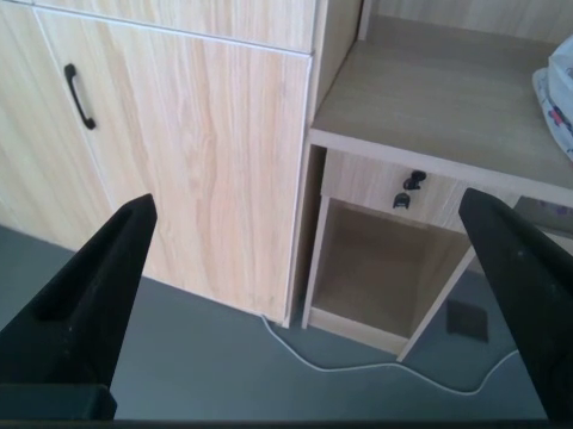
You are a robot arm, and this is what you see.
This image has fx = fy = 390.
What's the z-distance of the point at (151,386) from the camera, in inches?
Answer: 34.8 in from the camera.
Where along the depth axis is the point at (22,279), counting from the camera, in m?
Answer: It's roughly 1.016 m from the lens.
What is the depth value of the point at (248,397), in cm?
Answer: About 89.2 cm.
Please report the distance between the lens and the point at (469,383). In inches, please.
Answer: The point at (469,383) sits about 37.7 in away.
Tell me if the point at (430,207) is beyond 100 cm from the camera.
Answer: No.
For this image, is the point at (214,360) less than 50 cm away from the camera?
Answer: No.
